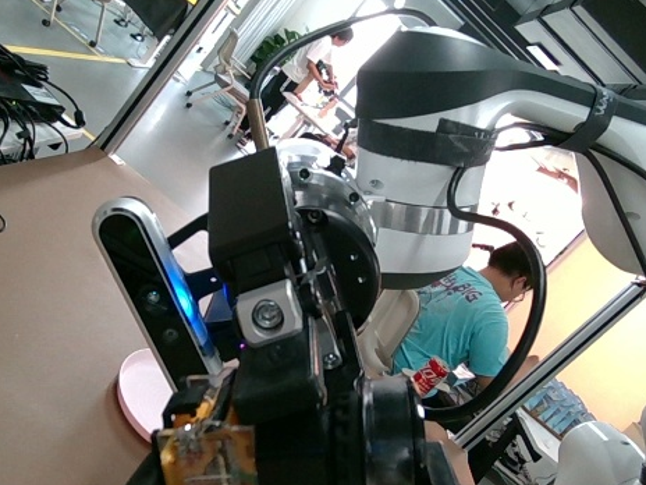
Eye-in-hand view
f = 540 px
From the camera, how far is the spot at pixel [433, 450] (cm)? Roughly 14.5 cm.
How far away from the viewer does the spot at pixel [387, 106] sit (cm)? I'd estimate 37.3 cm.
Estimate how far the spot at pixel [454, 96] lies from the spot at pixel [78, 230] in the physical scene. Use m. Roughly 0.808 m.
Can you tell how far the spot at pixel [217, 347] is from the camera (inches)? Close to 6.3 in.
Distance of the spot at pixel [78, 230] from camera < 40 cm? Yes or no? No
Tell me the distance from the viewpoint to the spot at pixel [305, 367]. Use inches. It's roughly 5.0 in from the lens.
